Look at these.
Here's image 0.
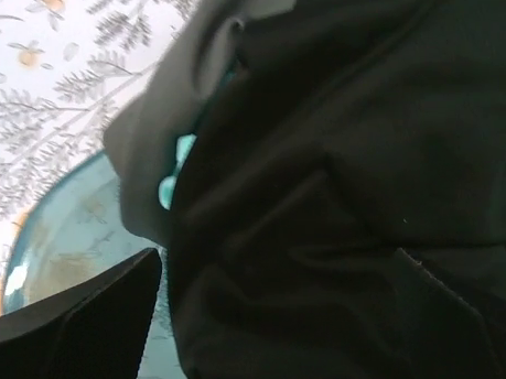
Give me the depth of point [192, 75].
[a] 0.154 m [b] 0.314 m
a
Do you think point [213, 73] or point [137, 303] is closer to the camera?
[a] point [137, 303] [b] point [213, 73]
a
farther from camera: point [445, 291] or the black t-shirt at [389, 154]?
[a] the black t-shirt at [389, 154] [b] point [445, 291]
a
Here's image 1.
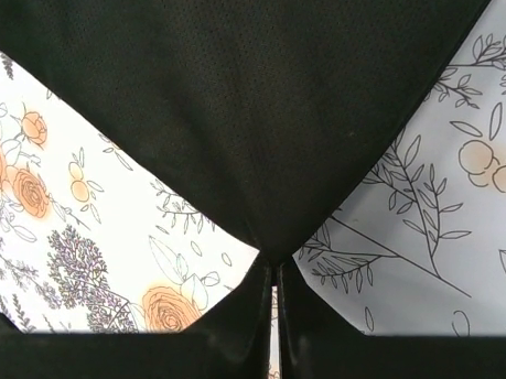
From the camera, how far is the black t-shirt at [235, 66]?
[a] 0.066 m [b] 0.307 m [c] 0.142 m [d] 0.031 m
c
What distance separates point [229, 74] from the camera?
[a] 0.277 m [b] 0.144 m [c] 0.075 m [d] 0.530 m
b
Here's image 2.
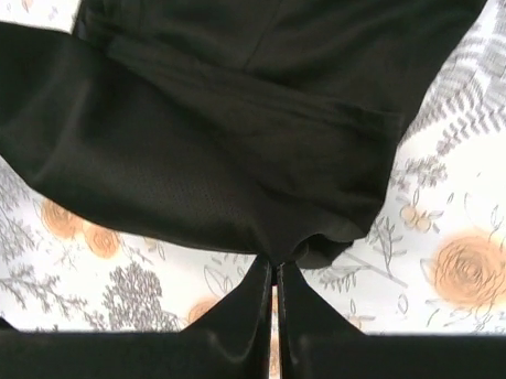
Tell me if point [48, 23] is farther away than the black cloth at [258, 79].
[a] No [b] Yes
b
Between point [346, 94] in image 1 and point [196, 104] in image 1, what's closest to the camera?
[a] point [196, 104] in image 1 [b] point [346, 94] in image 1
b
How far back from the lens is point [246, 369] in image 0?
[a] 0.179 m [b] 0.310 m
a
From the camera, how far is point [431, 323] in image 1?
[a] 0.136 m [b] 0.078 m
a
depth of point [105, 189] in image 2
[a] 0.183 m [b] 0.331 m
a
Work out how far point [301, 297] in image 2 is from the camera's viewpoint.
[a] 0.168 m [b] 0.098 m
b
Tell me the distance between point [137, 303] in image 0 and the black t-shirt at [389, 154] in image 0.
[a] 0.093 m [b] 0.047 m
a
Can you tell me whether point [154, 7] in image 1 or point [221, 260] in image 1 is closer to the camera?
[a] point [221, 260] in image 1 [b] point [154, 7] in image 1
b
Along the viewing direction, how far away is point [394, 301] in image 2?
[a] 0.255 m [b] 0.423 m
a
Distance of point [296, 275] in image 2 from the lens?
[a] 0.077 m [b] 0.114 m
b
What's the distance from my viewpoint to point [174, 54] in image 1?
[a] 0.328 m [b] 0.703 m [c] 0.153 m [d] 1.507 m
c
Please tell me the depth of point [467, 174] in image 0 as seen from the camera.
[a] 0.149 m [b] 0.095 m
a
